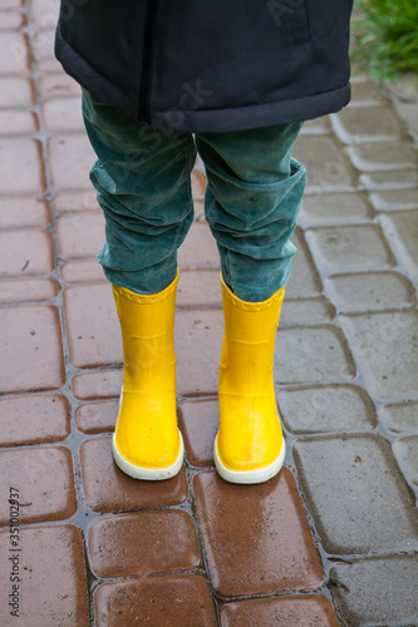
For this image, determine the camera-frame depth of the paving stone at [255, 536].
Approx. 49.9 inches
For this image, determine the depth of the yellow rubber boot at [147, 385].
Approx. 52.2 inches
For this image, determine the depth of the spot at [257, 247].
Approx. 47.0 inches
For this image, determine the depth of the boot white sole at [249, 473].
Approx. 51.6 inches
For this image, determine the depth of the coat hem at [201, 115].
Approx. 40.9 inches
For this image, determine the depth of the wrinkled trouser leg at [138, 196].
Approx. 45.4 inches
